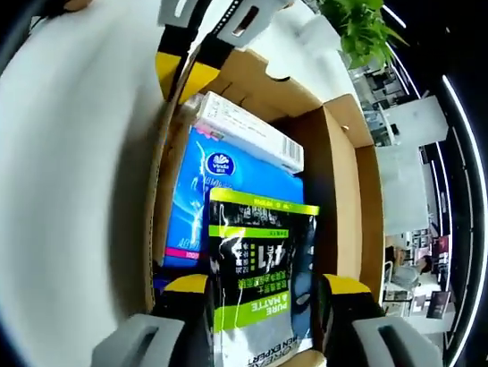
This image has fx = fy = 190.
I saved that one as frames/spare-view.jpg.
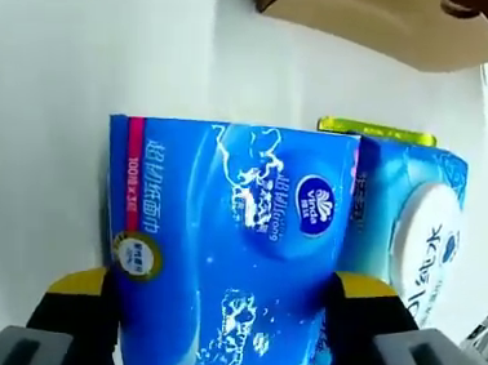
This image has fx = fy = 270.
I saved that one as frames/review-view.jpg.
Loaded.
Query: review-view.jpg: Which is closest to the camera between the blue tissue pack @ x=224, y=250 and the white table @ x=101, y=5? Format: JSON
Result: {"estimate": "blue tissue pack"}
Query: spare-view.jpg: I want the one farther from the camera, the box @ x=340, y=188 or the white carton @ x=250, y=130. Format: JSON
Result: {"estimate": "box"}
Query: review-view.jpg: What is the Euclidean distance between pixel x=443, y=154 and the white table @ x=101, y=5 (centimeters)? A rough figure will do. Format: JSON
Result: {"estimate_cm": 22}
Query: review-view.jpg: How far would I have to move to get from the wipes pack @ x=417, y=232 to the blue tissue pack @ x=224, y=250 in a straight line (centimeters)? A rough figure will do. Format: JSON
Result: {"estimate_cm": 9}
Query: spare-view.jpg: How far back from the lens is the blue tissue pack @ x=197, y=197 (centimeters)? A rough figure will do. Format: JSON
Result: {"estimate_cm": 12}
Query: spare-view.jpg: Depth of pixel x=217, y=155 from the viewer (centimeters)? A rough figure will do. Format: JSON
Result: {"estimate_cm": 13}
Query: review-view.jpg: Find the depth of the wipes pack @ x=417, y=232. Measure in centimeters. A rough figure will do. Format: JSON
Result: {"estimate_cm": 11}
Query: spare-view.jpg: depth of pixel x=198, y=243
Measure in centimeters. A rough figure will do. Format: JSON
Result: {"estimate_cm": 11}
